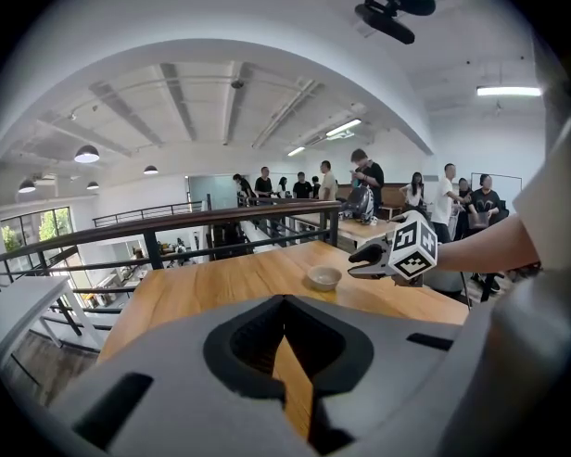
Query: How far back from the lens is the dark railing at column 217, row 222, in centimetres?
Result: 73.2 centimetres
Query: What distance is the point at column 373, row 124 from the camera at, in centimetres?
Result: 316.1 centimetres
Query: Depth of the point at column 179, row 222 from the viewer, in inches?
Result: 24.7 inches
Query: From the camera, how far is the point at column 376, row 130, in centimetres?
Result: 339.5 centimetres
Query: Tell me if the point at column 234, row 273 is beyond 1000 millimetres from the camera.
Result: no
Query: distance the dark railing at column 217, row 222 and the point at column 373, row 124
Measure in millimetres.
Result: 4899 millimetres
